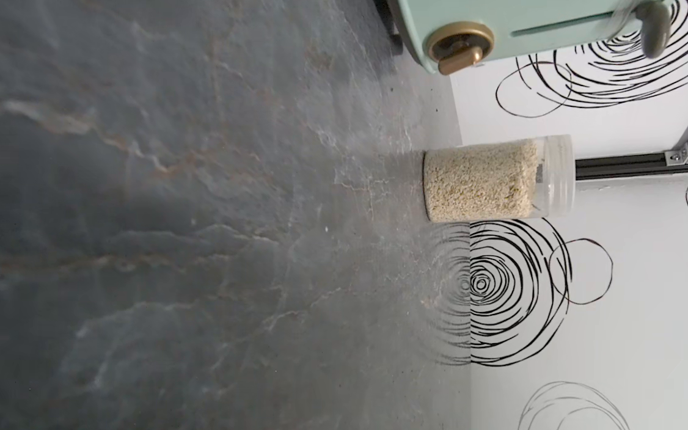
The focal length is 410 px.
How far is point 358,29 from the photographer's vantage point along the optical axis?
8.42 inches

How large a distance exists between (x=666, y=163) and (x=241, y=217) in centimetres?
86.6

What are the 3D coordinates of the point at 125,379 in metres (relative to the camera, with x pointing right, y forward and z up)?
(-0.039, 0.079, -0.029)

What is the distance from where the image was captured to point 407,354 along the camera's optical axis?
26.9cm

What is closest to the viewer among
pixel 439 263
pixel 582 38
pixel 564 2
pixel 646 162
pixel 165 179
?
pixel 165 179

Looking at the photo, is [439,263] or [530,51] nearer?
[530,51]

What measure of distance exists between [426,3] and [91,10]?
7.00 inches

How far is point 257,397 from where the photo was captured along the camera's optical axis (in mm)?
114

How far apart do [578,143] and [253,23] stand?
0.759 m

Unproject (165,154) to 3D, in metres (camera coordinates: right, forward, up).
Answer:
(-0.036, 0.094, 0.011)

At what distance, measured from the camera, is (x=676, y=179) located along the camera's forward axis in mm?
707

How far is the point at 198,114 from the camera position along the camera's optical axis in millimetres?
104

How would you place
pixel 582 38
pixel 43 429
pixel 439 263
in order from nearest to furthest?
pixel 43 429, pixel 582 38, pixel 439 263

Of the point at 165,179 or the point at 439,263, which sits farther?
the point at 439,263

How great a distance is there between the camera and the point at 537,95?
63.4 cm

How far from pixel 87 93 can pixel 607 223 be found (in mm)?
850

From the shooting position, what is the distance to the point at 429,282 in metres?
0.358

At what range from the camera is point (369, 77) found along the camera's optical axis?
22.5 centimetres

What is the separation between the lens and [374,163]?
0.224 meters

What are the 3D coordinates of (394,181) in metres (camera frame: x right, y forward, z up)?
(0.034, 0.264, 0.019)

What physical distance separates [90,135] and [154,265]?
0.080 feet

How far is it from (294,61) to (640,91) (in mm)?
665
